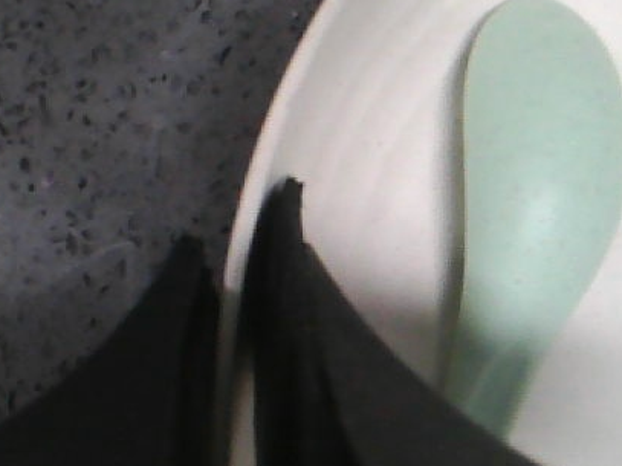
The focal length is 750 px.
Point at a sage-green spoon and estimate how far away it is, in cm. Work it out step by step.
Location: (546, 116)
Edge pixels: (530, 376), (554, 1)
Apparent size = √((554 - 530)² + (376 - 1)²) = 376 px
Real size ≈ 7.8 cm
Distance = focal length · real size / apparent size = 750 · 7.8 / 376 = 15.6 cm
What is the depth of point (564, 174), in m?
0.155
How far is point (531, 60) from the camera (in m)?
0.156
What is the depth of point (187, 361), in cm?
8.8
